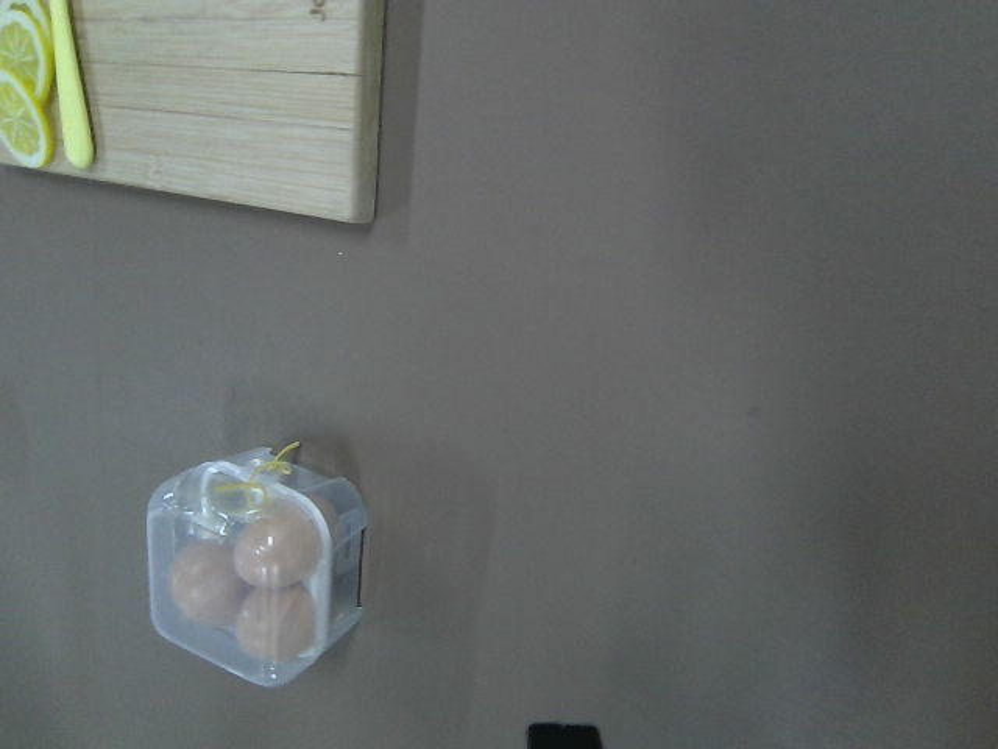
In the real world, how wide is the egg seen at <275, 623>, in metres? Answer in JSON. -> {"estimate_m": 0.042}
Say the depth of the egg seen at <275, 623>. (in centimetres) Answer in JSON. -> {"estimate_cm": 36.7}
